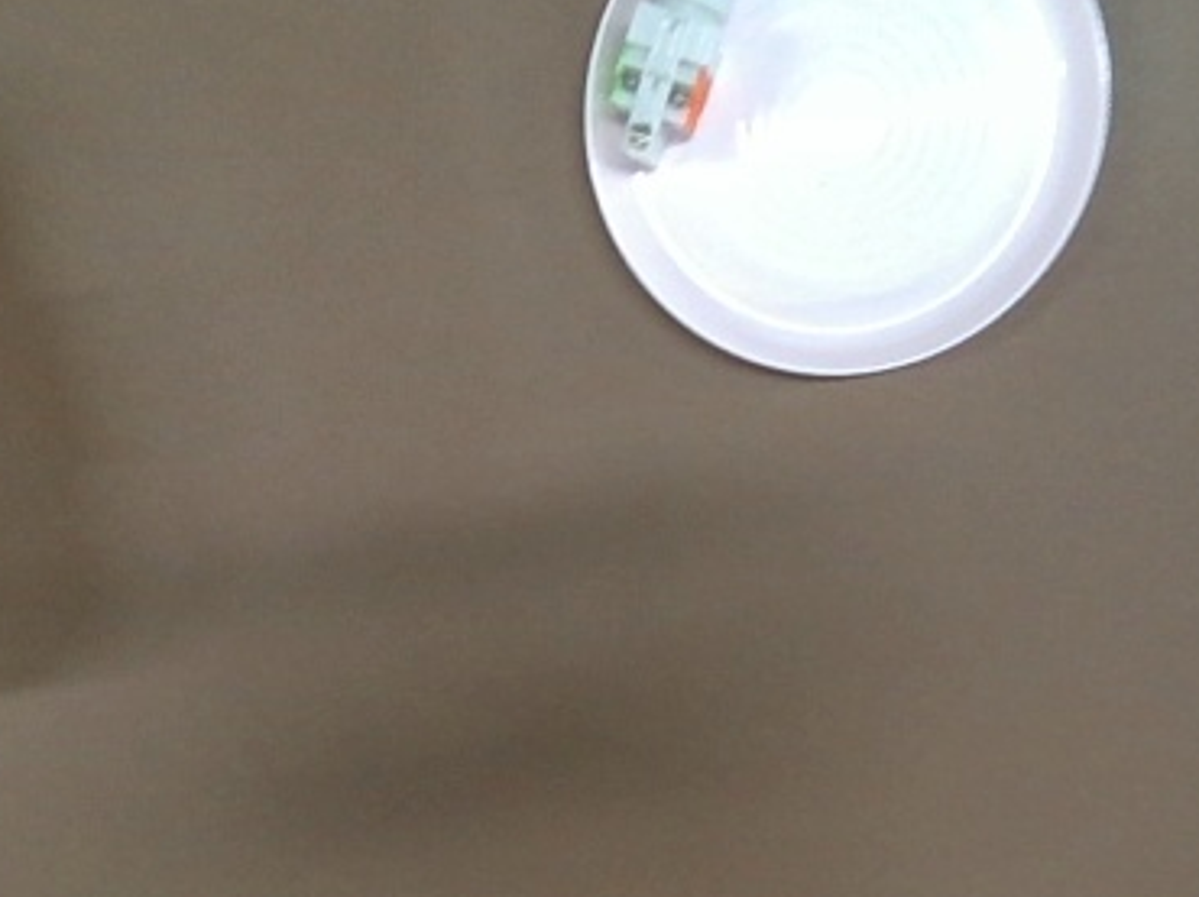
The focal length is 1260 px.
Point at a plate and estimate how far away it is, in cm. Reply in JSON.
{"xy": [879, 179], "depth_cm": 46.5}
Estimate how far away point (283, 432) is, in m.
0.52
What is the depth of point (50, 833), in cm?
57.1
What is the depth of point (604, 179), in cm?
46.4
